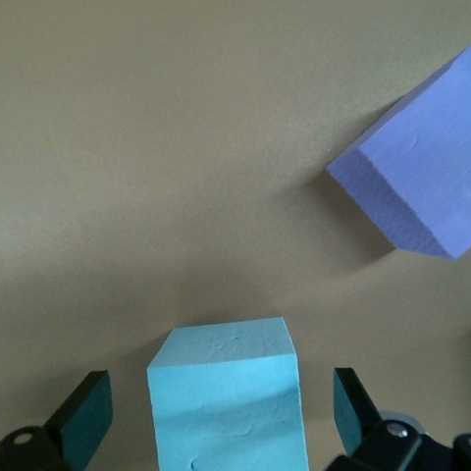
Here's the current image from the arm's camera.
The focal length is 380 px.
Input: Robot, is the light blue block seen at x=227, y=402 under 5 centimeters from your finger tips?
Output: Yes
